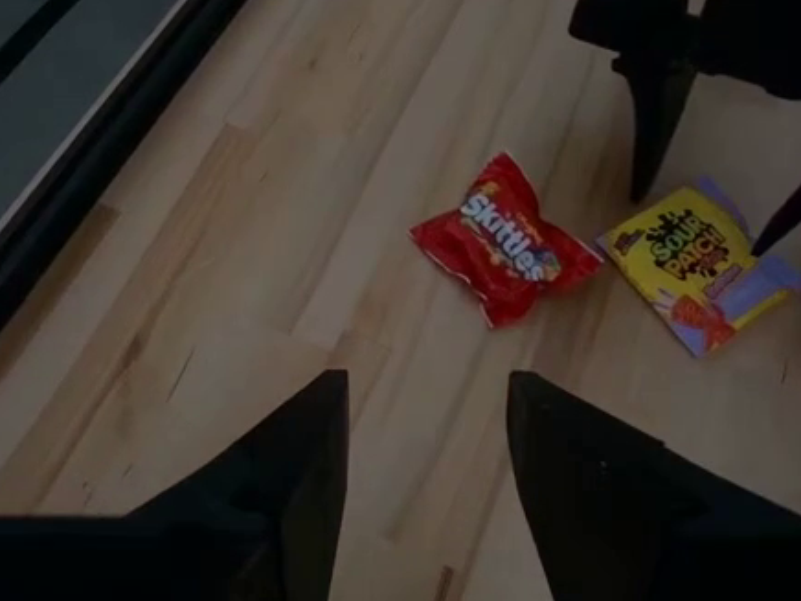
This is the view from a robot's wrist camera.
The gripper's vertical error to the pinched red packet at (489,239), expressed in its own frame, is 20 millimeters down.
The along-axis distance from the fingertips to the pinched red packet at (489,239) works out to 199 millimeters.
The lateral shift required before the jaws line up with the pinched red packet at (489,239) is 44 millimeters right.
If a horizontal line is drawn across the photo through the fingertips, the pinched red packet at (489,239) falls above it.
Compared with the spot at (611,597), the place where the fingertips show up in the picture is higher.
